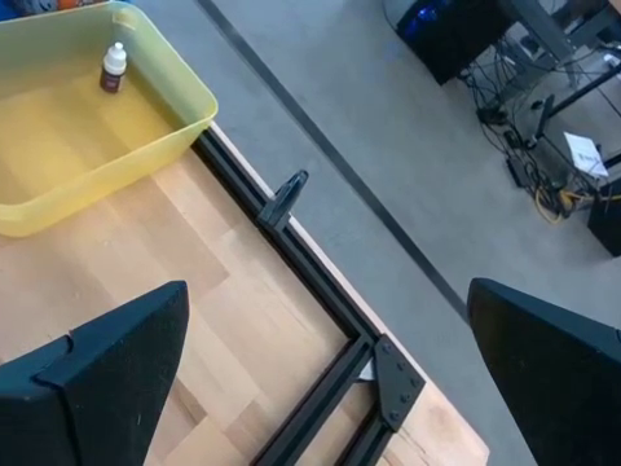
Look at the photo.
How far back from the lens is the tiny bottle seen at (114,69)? 345 mm
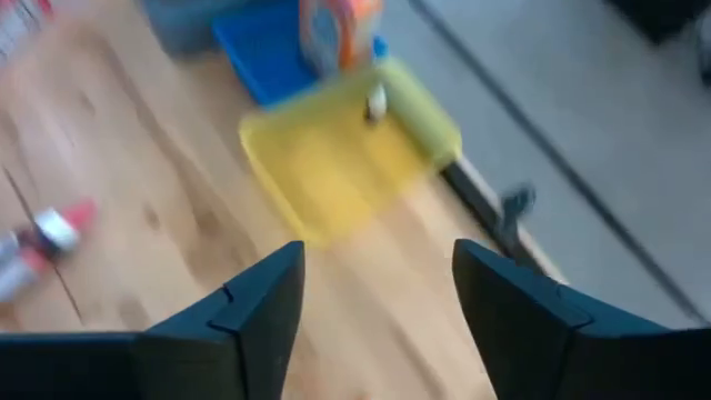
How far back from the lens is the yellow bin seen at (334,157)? 392 mm
